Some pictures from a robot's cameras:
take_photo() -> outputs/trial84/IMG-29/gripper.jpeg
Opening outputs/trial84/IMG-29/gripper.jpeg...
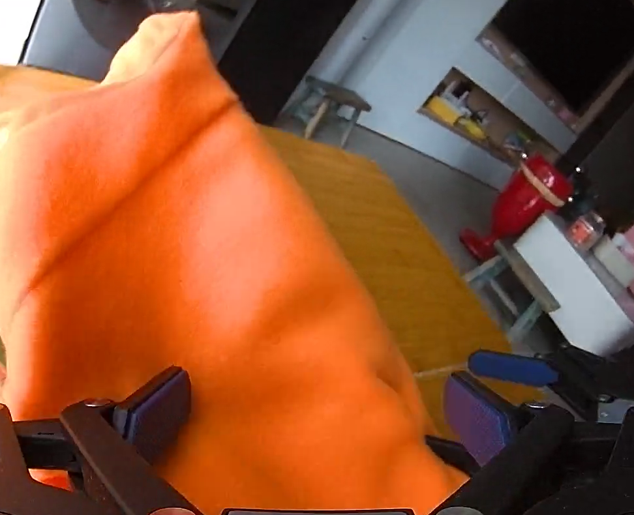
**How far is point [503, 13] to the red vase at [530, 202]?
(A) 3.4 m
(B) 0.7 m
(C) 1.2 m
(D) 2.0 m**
(C) 1.2 m

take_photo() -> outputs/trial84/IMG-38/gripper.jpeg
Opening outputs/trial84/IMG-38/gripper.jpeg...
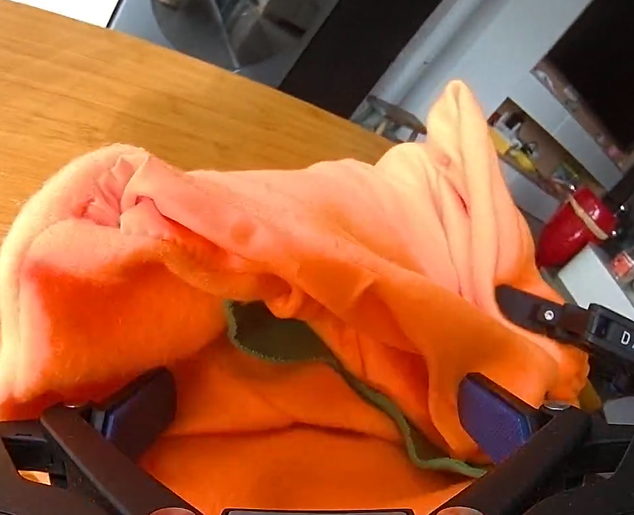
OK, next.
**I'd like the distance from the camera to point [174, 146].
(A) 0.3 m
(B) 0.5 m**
(A) 0.3 m

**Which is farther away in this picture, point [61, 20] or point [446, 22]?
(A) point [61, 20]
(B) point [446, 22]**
(B) point [446, 22]

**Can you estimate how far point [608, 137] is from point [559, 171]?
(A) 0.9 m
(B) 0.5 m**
(B) 0.5 m

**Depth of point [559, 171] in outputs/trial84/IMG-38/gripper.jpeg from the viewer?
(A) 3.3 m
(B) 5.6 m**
(A) 3.3 m

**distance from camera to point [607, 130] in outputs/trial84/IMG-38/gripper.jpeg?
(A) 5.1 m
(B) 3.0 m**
(B) 3.0 m

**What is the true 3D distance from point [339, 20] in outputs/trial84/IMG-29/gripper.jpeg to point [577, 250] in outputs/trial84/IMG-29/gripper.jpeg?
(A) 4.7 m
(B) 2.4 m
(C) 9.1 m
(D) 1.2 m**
(D) 1.2 m

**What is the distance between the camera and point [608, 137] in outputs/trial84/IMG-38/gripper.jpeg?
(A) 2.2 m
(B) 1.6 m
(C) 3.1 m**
(C) 3.1 m

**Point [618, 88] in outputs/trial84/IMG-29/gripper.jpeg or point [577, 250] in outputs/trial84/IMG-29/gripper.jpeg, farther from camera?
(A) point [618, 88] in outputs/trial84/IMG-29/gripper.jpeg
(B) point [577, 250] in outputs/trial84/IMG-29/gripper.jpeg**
(A) point [618, 88] in outputs/trial84/IMG-29/gripper.jpeg

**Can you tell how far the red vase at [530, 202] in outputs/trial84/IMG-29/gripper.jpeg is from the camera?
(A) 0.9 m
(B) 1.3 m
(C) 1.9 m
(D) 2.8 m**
(C) 1.9 m

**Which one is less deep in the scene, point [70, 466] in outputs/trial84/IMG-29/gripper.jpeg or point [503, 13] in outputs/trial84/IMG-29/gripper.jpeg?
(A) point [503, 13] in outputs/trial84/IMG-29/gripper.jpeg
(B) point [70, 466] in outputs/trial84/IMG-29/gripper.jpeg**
(B) point [70, 466] in outputs/trial84/IMG-29/gripper.jpeg

